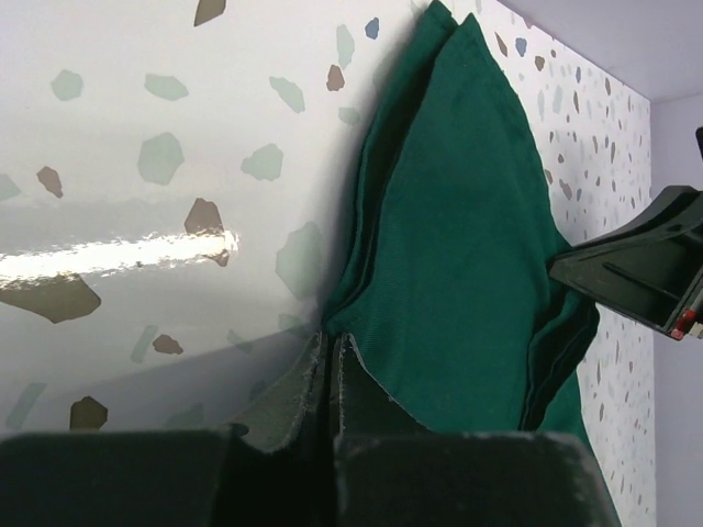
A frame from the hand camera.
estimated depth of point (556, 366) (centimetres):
28.2
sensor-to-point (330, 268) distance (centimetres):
15.9
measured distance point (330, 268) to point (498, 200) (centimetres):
12.4
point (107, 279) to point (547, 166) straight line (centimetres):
30.1
